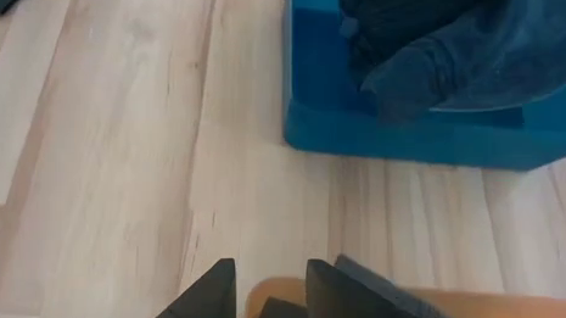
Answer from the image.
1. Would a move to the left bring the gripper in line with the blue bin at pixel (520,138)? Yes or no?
no
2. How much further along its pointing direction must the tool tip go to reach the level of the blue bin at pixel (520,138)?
19.8 centimetres
